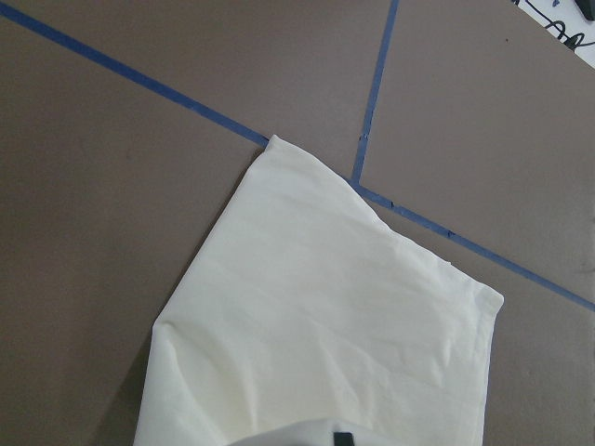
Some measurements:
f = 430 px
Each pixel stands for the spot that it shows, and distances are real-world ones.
### Measure the point at (453, 165) to the point at (363, 181), straight line.
~133mm

### Do you think the point at (456, 127) or the point at (255, 199) is closer to the camera?
the point at (255, 199)

### Are the camera and the point at (410, 121) separated by more than 310mm? Write 1 for yes and 0 for no.
1

### How far does the camera sit from the point at (545, 404)?
~481mm

### Range to the point at (453, 165)?
~501mm

### For this image, determine the depth of the point at (363, 181).
~436mm

### What's the depth to the point at (251, 91)?
~399mm

